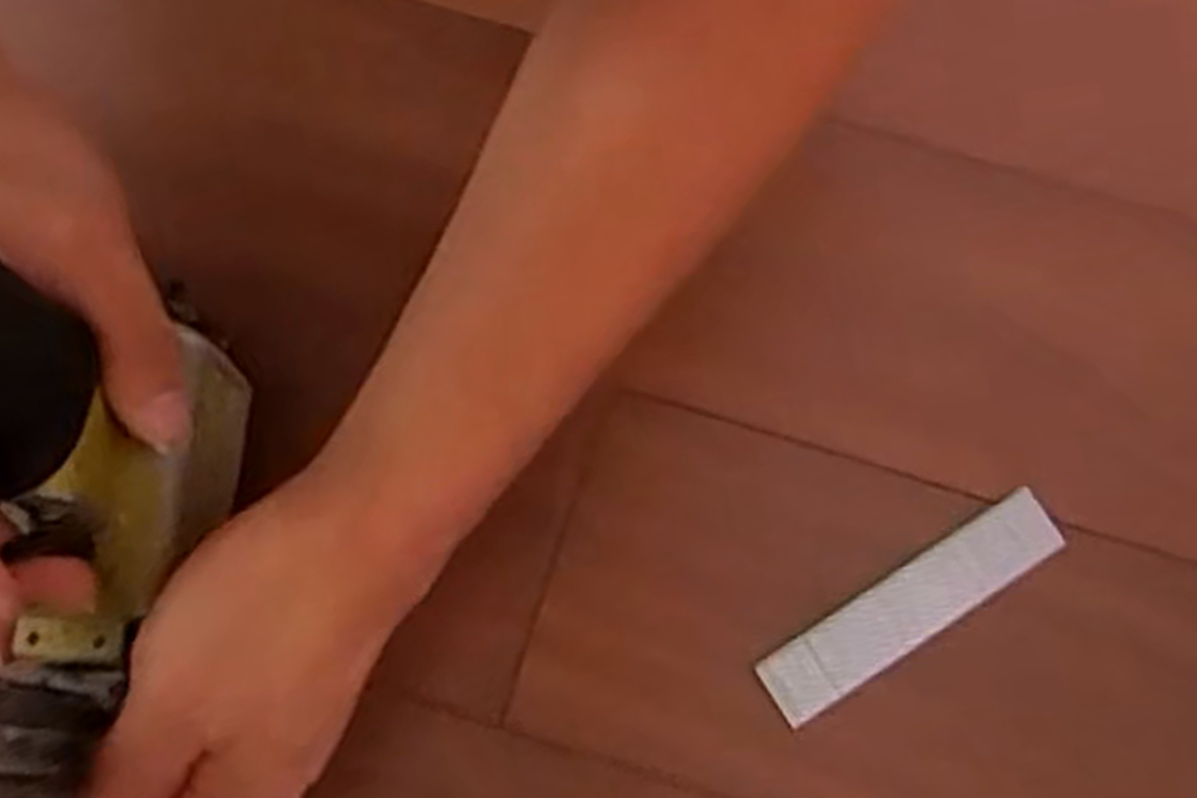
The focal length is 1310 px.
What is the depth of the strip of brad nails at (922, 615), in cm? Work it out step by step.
Endpoints: (771, 702), (1048, 514)
True size ≈ 11.3 cm
Size in the image = √((1048 − 771)² + (702 − 514)²) = 335 px
Distance = focal length × true size / size in the image = 1310 × 11.3 / 335 = 44.2 cm
